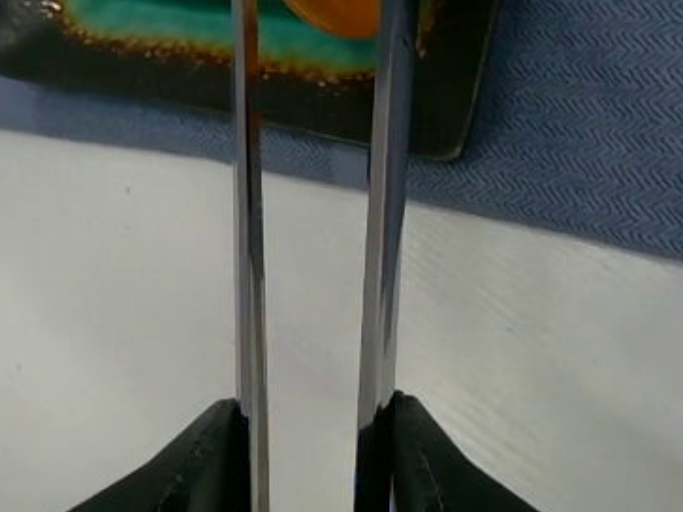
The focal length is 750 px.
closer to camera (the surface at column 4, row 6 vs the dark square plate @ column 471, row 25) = the dark square plate @ column 471, row 25
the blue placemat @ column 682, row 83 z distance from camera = 0.207 metres
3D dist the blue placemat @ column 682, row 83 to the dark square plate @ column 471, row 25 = 0.062 metres
